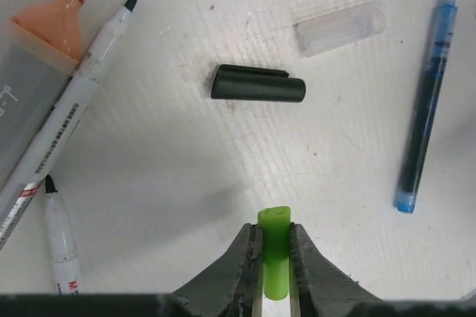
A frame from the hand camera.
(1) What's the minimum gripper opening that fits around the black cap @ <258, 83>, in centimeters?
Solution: 1.4 centimeters
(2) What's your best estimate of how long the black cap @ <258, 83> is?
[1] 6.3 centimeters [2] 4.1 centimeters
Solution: [2] 4.1 centimeters
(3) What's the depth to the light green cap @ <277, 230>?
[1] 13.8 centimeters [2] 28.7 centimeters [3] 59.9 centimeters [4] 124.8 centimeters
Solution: [1] 13.8 centimeters
